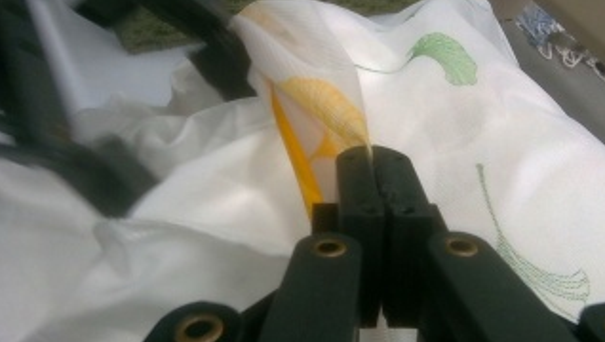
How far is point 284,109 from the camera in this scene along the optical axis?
0.151 metres

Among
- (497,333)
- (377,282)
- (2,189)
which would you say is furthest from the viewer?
(2,189)

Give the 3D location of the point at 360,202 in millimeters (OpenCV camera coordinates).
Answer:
(12, 6, 83)

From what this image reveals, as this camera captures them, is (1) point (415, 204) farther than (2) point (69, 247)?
No

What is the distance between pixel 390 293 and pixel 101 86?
288mm

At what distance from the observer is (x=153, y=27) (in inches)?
12.24

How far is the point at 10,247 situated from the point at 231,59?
16.0 centimetres

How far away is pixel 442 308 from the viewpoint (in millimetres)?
63

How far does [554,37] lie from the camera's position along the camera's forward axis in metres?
1.891

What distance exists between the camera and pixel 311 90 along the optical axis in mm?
142

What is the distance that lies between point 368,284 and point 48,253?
210 mm

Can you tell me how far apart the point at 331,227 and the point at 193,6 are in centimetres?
10.7

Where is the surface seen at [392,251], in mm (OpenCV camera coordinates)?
(17, 15, 78)

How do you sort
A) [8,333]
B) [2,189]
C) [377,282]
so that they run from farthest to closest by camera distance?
[2,189] → [8,333] → [377,282]

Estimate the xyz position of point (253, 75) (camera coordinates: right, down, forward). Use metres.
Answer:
(-0.019, -0.038, 0.165)

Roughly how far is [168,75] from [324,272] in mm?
296

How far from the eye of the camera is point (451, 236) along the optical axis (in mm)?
72

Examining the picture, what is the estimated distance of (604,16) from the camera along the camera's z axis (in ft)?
4.263

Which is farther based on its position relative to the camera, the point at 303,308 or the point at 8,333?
the point at 8,333

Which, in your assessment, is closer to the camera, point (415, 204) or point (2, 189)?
point (415, 204)

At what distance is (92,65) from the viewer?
0.310 m

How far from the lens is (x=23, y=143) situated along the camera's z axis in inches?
4.61

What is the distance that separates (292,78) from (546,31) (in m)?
2.223
